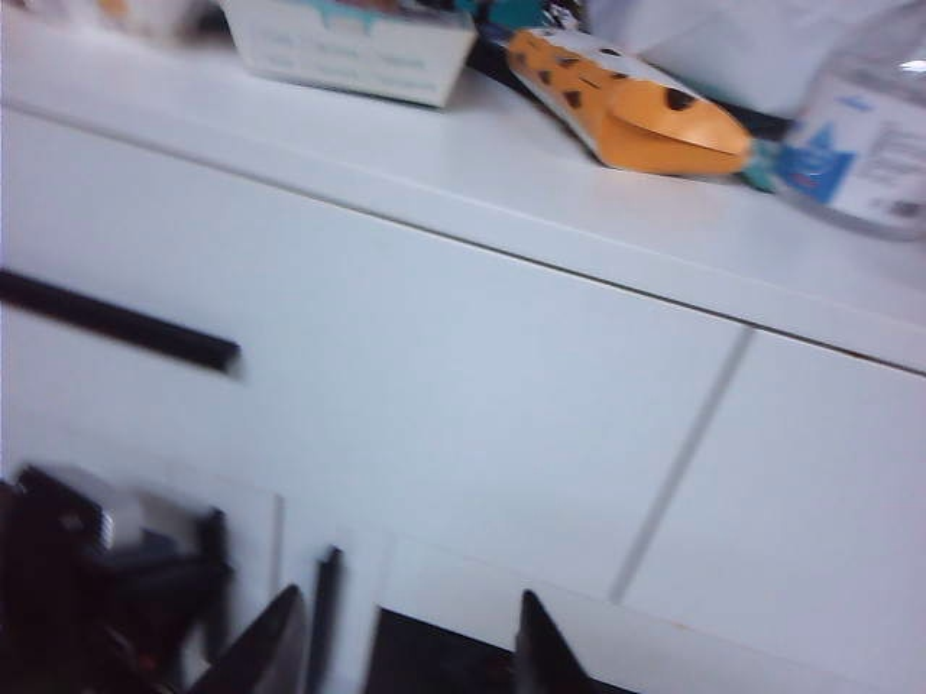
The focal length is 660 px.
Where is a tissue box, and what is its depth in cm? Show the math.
Location: (402, 54)
Edges: (233, 38), (463, 61)
Apparent size = sqrt((463 - 233)^2 + (61 - 38)^2) = 231 px
Actual size: about 11.7 cm
Depth = focal length * actual size / apparent size = 660 * 11.7 / 231 = 33.4 cm
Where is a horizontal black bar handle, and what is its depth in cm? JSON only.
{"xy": [107, 318], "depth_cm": 33.0}
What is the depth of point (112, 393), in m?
0.37
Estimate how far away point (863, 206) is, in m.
0.33
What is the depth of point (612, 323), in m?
0.29
